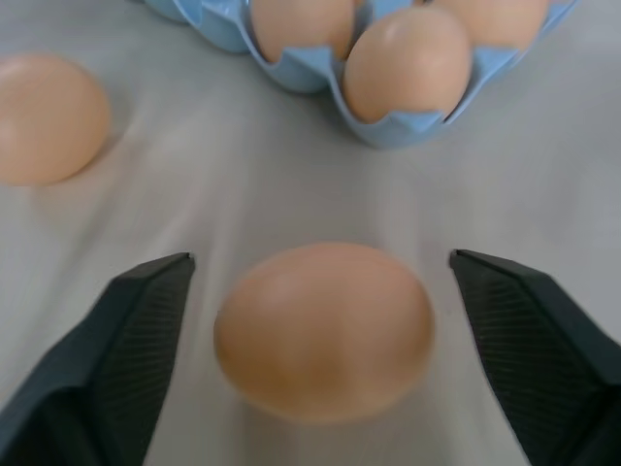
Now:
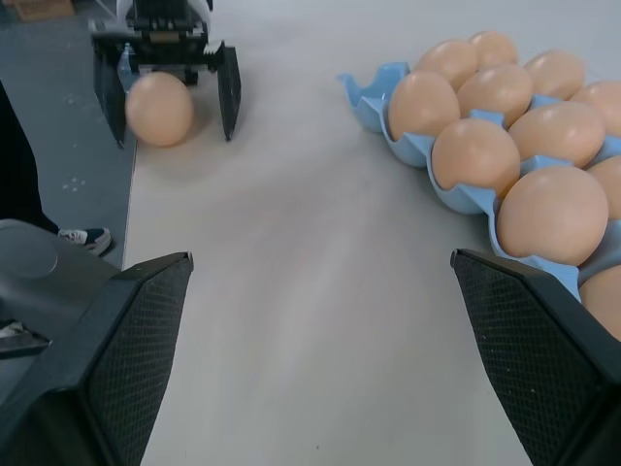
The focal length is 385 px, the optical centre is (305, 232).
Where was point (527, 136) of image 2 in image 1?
out of view
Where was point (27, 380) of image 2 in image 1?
on the gripper
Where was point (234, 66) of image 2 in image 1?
out of view
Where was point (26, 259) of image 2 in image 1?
out of view
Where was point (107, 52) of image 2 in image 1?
out of view
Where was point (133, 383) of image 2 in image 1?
on the gripper
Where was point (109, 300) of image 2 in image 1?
on the gripper
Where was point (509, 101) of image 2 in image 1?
out of view
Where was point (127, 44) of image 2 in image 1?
out of view
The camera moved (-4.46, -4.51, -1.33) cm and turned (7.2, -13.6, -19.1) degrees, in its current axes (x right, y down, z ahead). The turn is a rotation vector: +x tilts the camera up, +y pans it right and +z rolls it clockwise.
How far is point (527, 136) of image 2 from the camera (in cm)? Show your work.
Same point in image 1: out of view, so can't triangulate
Estimated depth ≈ 20.3 cm
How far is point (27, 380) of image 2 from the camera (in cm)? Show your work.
Same point in image 1: it moves with the camera, so can't triangulate
Estimated depth ≈ 5.4 cm
